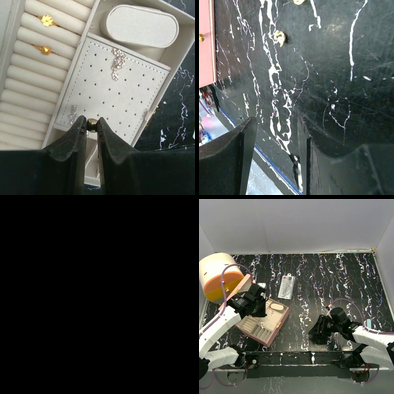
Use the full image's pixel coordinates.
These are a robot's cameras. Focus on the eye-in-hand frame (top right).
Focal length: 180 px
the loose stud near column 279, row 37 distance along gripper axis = 4.5 cm
